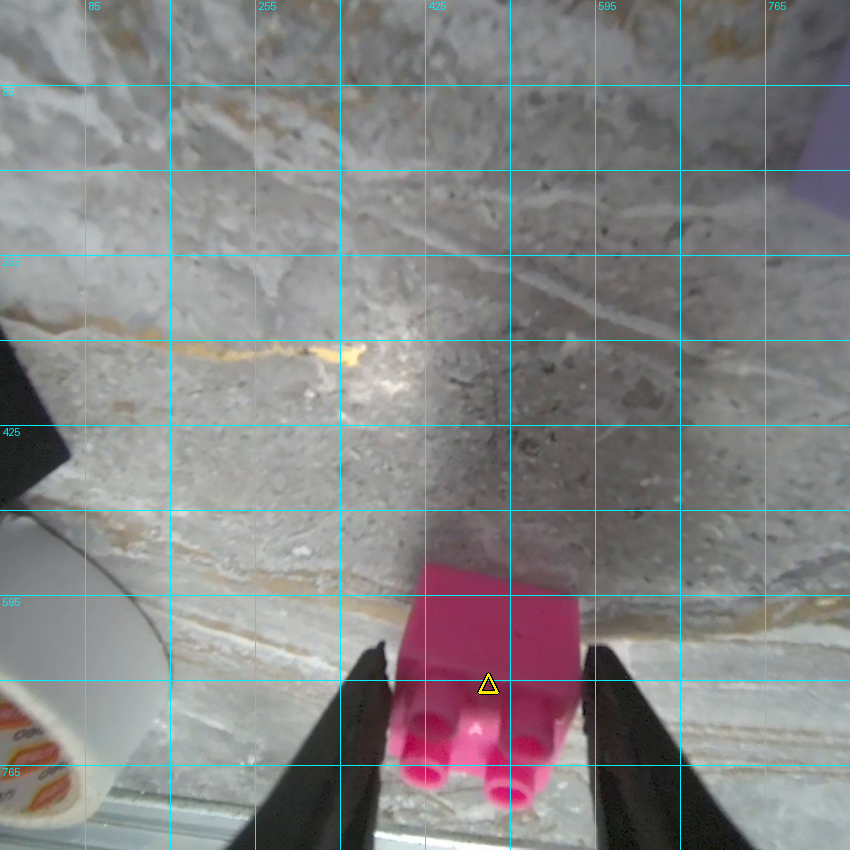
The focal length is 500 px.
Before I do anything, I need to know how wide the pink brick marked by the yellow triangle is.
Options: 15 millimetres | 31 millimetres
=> 31 millimetres
